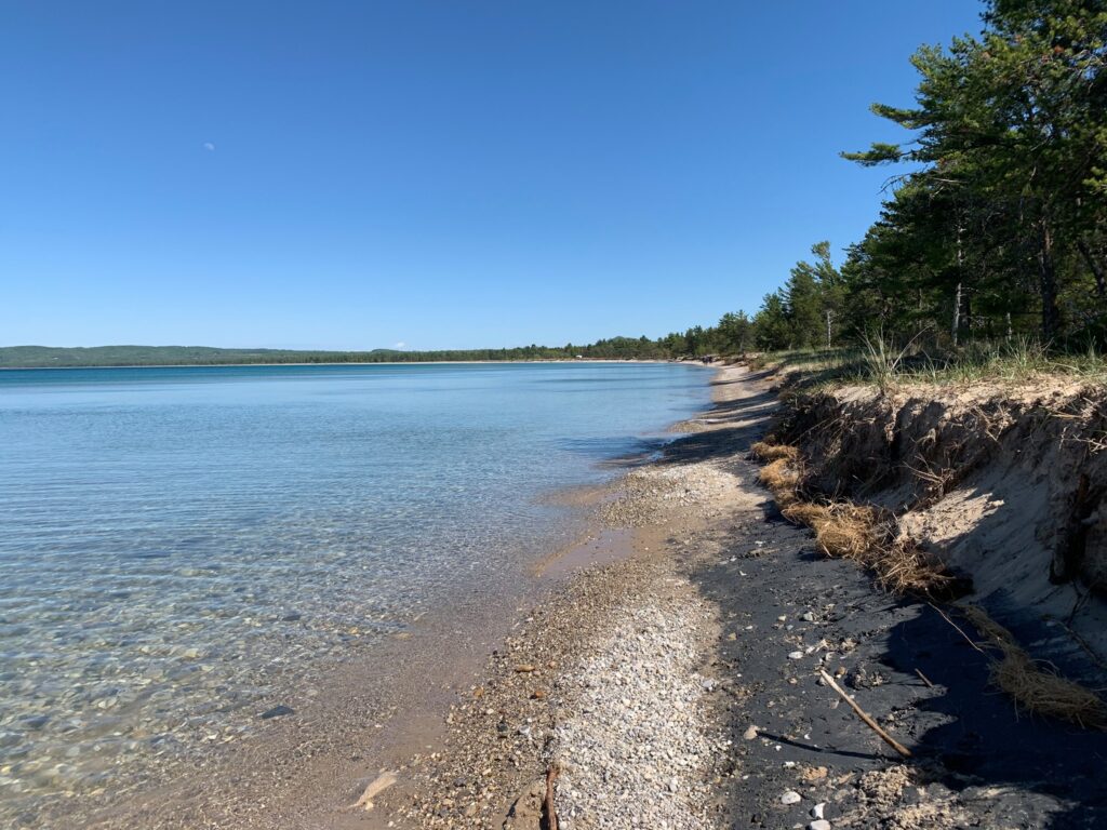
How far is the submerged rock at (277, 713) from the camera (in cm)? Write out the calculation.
Opposite edges: (260, 717), (294, 708)
True span ≈ 36.7 cm
Apparent span = √((294 − 260)² + (717 − 708)²) = 35 px
Focal length ≈ 610 px
Distance from the camera = focal length × true span ÷ apparent span = 610 × 36.7 ÷ 35 = 639.6 cm
